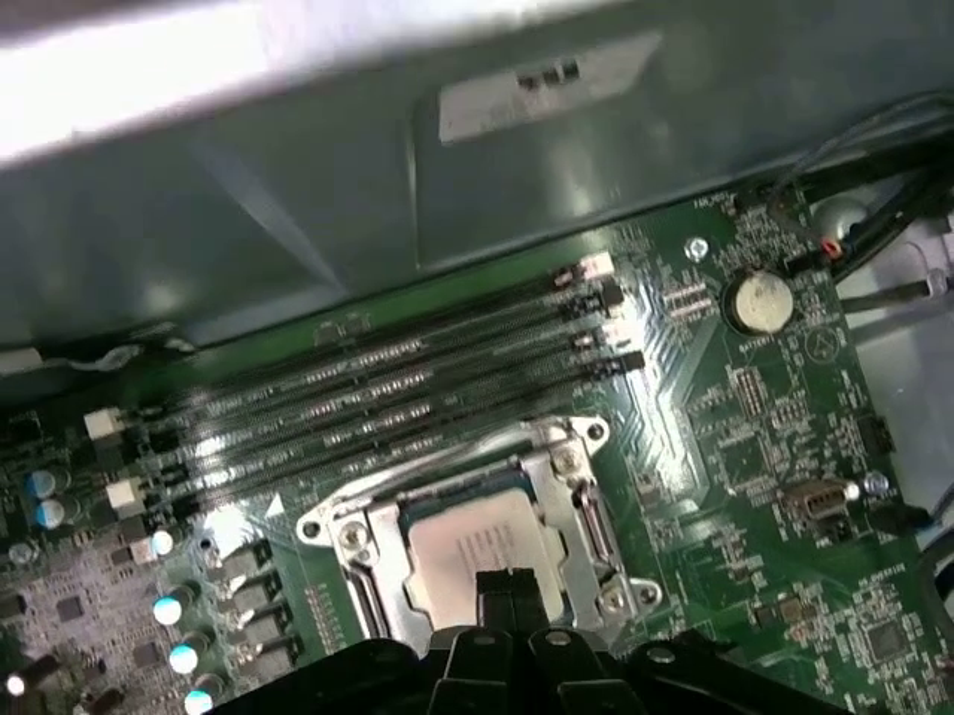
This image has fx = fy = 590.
[request] Does the round coin battery have a width larger than 1cm? (Y/N)
[reply] Y
[request] Imagine someone sliding the round coin battery over to the cpu cover at pixel <558, 446>. Right or left, in the image?
[reply] left
[request] The round coin battery remains still. In the picture, must the cpu cover at pixel <558, 446> travel down or up to get to it?
[reply] up
